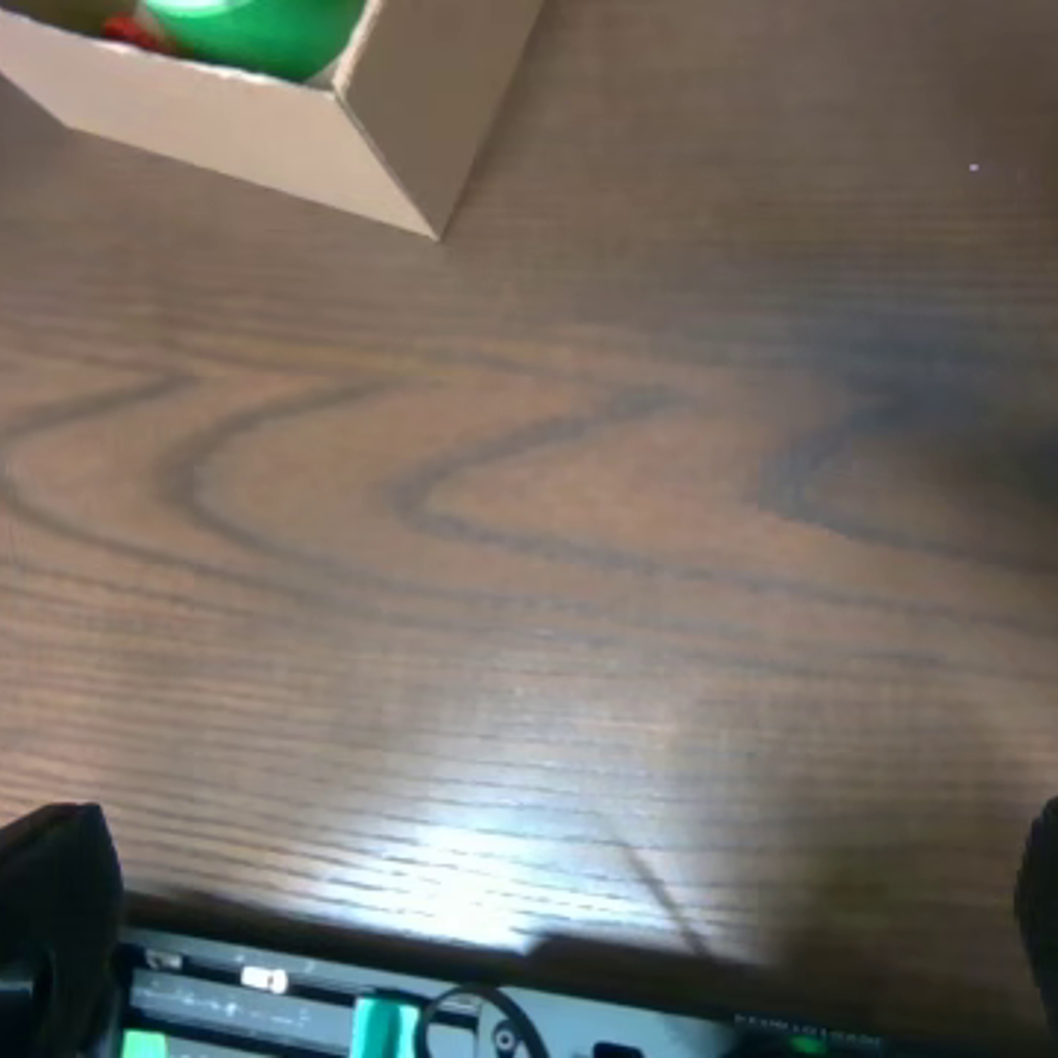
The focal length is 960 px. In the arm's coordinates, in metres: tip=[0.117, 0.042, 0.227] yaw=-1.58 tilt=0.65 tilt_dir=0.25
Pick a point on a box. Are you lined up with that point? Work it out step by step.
Box: pixel (357, 145)
Where the gripper would land if lowered straight down: (695, 762)
Gap right in the image ≈ -0.104 m
Gap up in the image ≈ 0.199 m
Image right, in the arm's axes = (cos(yaw), sin(yaw)) = (cos(-1.58), sin(-1.58)) = (-0.009, -1.000)
Image up, in the arm's axes = (-sin(yaw), cos(yaw)) = (1.000, -0.009)
Move = gap right × image right + gap up × image up = -0.104 × (-0.009, -1.000) + 0.199 × (1.000, -0.009) = (0.200, 0.102) m
Target = tip + move = (0.117, 0.042) + (0.200, 0.102) = (0.317, 0.144) m
Length of the move = √(0.200² + 0.102²) = 0.225 m
Lined up (within 0.02 m)? 0.225 ≥ 0.02, so no
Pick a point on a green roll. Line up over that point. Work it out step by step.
Green roll: pixel (239, 42)
Where the gripper would land if lowered straight down: (695, 762)
Gap right in the image ≈ -0.166 m
Gap up in the image ≈ 0.267 m
Image right, in the arm's axes = (cos(yaw), sin(yaw)) = (cos(-1.58), sin(-1.58)) = (-0.009, -1.000)
Image up, in the arm's axes = (-sin(yaw), cos(yaw)) = (1.000, -0.009)
Move = gap right × image right + gap up × image up = -0.166 × (-0.009, -1.000) + 0.267 × (1.000, -0.009) = (0.268, 0.164) m
Target = tip + move = (0.117, 0.042) + (0.268, 0.164) = (0.385, 0.206) m
Length of the move = √(0.268² + 0.164²) = 0.314 m
Lined up to begin with (within 0.02 m)? 0.314 ≥ 0.02, so no
